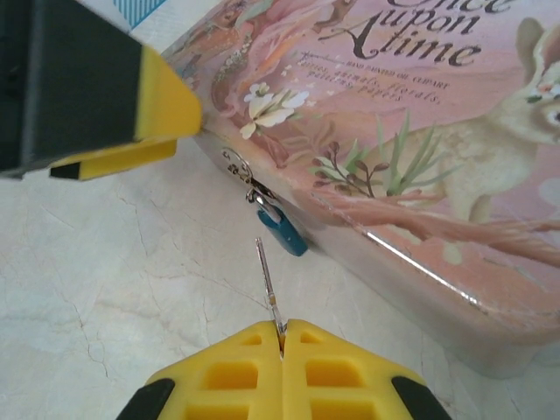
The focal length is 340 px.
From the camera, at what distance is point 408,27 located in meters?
0.142

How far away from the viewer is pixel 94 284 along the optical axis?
26.5cm

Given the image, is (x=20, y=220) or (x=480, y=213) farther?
(x=20, y=220)

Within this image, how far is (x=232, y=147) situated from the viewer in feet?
0.478

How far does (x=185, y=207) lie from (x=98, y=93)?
0.158 meters

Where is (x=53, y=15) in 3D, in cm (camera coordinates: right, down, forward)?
(-7.0, -6.2, 10.7)

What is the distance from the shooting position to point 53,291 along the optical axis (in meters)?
0.281

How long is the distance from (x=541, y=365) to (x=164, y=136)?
0.171 m

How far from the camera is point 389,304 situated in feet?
0.547

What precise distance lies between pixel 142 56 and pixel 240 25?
99 millimetres

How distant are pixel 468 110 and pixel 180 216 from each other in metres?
0.209

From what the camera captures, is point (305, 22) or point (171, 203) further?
point (171, 203)

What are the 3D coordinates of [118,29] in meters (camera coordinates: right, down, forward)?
(-0.054, -0.062, 0.117)

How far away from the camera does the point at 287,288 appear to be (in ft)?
0.639

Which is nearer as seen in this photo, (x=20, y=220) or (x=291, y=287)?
(x=291, y=287)

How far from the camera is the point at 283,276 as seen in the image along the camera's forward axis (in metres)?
0.200

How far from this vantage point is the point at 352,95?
13.4 cm

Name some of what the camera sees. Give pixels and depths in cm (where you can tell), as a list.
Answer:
- pink tin (455, 148): 10.4 cm
- worktop (105, 289): 25.7 cm
- padlock (283, 232): 17.3 cm
- small silvery clasp (241, 168): 15.5 cm
- key (267, 280)
